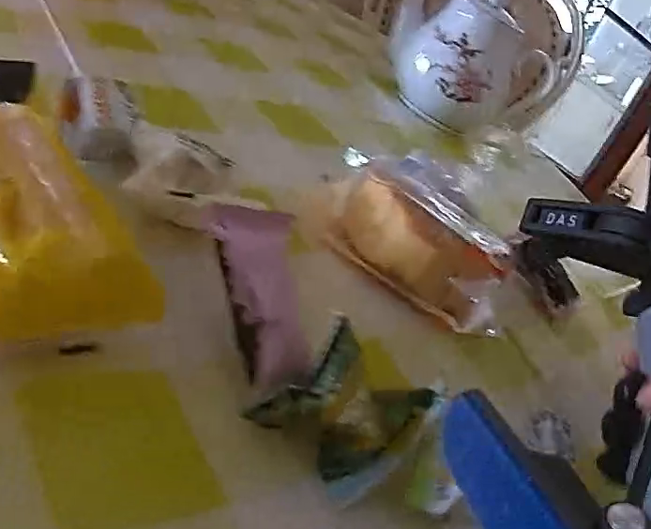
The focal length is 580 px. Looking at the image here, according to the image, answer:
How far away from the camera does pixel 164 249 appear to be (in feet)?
0.807

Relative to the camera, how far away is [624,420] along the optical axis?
0.823 feet

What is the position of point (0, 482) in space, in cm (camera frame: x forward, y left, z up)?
(13.3, 8.7, -6.2)

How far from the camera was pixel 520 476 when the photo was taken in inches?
3.56

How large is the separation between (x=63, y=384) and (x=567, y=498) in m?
0.150

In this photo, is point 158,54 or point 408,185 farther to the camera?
point 158,54

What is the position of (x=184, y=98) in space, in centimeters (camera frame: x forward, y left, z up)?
(37.4, 9.4, 11.3)

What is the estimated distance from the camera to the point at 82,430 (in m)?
0.161

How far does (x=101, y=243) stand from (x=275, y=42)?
0.469 metres

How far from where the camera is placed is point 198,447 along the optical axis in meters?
0.180

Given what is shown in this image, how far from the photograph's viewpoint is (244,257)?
210 millimetres

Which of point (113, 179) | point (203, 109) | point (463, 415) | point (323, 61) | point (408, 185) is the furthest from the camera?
point (323, 61)

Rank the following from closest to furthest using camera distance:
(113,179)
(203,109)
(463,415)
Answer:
(463,415)
(113,179)
(203,109)

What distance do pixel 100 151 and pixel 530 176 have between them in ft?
1.790

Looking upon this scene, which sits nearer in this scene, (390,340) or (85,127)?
(85,127)

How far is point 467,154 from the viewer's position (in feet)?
1.964

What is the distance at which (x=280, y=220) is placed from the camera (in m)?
0.230

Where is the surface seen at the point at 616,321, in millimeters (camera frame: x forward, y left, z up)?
(472, -264, -52)

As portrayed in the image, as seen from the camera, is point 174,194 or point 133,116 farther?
point 133,116

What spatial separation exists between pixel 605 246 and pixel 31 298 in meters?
0.262

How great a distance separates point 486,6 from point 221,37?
0.282 metres

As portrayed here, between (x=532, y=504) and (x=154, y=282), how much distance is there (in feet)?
0.452

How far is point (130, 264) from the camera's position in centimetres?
17.4
